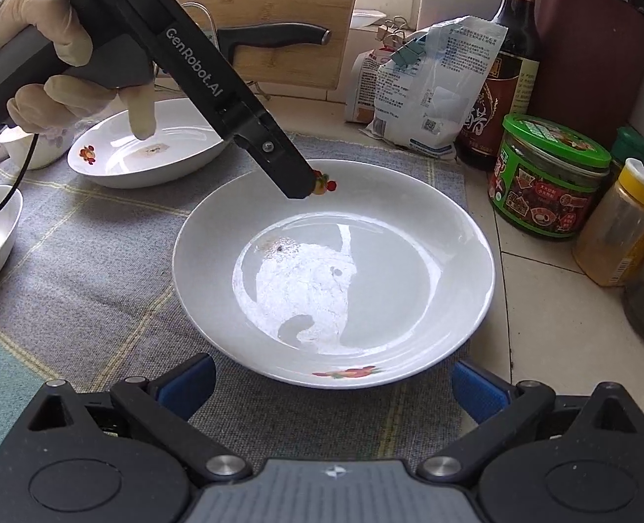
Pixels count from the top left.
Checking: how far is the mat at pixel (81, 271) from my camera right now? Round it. 21 centimetres
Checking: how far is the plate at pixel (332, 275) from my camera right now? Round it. 22 centimetres
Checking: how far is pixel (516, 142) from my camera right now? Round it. 25 centimetres
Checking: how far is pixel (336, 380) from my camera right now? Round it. 14 centimetres
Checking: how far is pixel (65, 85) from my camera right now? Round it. 14 centimetres
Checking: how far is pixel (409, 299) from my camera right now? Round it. 21 centimetres
